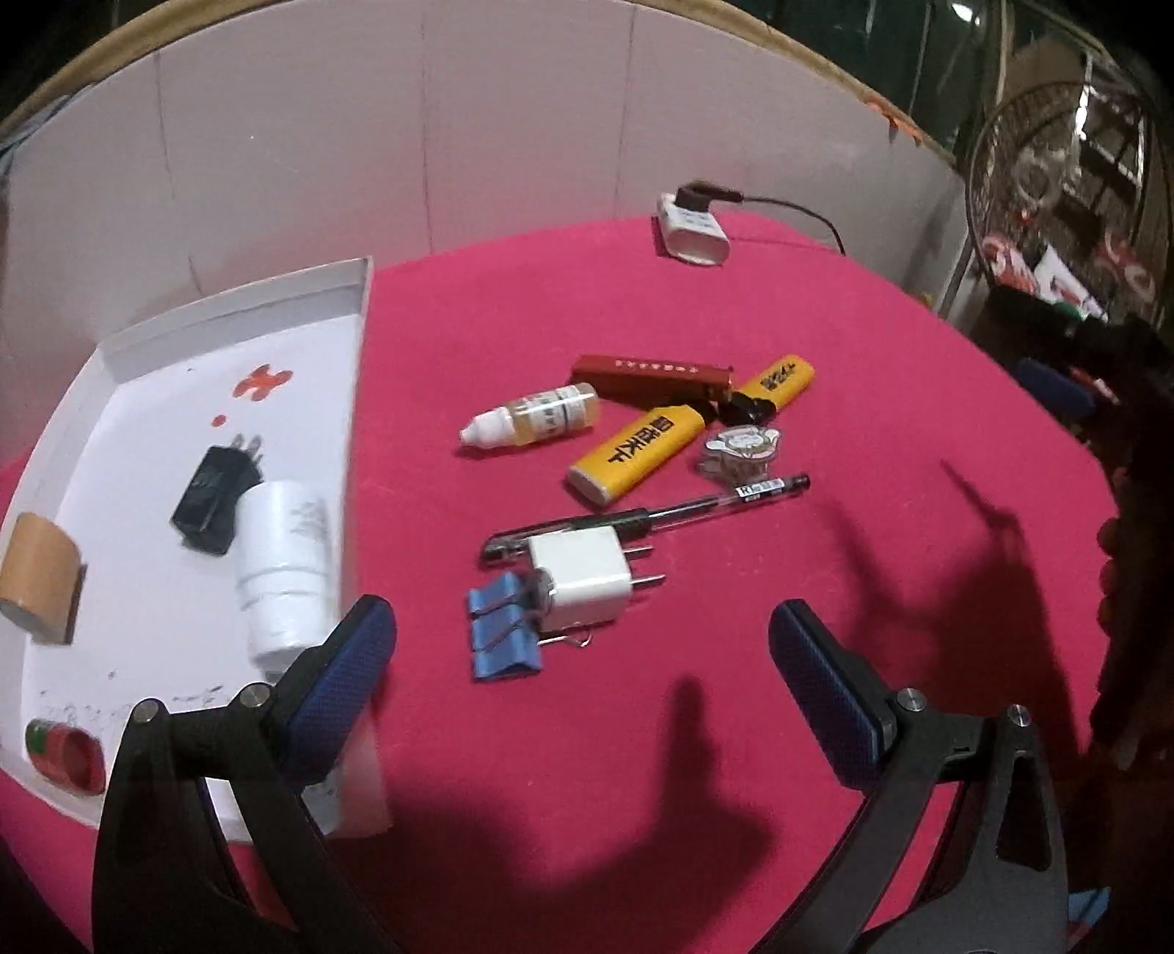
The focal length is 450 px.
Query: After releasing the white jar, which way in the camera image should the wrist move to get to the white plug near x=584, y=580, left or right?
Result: right
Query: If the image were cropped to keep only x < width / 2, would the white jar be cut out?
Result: no
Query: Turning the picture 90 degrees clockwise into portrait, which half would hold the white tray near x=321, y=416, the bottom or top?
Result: top
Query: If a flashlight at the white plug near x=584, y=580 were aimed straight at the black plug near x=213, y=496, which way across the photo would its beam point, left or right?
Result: left
